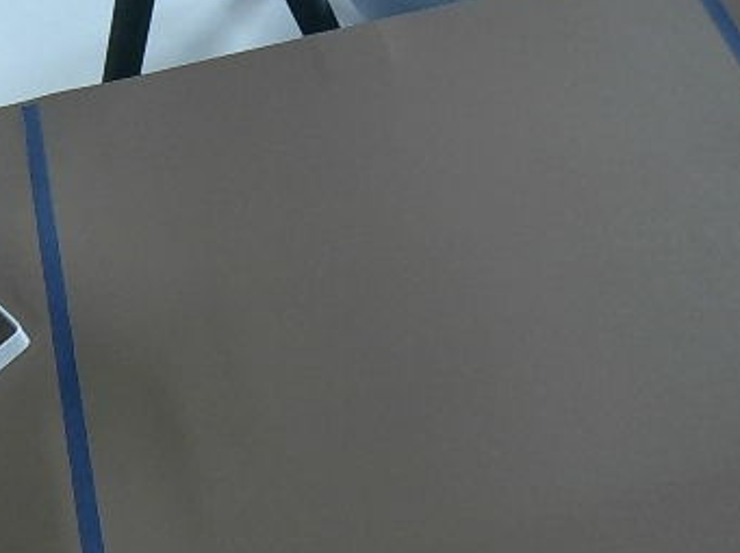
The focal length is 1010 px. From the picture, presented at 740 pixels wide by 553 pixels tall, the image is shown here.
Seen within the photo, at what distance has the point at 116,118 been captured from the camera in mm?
576

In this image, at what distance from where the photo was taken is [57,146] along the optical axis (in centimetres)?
56.6

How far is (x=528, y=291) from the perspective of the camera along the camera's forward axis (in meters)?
0.51

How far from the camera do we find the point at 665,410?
0.47 m

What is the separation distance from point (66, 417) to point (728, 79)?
15.81 inches

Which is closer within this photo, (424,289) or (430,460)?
(430,460)

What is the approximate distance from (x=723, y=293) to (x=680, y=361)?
0.05m

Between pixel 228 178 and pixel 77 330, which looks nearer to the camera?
pixel 77 330

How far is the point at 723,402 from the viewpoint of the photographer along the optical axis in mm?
472

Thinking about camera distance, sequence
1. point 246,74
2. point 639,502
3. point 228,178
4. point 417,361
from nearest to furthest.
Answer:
point 639,502, point 417,361, point 228,178, point 246,74

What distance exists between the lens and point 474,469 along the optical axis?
18.01 inches

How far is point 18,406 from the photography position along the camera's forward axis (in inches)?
18.91

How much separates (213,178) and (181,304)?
8.0cm

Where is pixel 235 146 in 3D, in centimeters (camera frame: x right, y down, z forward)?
(-7.4, -7.1, 56.3)

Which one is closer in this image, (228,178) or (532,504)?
(532,504)

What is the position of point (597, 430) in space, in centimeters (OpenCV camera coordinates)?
(10.6, 7.2, 46.6)

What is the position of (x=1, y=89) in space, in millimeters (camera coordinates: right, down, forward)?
(-264, -133, 734)

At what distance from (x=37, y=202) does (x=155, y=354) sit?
11.9cm

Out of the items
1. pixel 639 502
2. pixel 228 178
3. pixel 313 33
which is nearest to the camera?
pixel 639 502

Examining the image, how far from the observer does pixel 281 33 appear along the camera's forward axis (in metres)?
0.75

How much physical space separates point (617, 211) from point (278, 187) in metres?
0.18

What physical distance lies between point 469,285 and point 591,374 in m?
0.08

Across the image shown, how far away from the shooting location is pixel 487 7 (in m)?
0.61
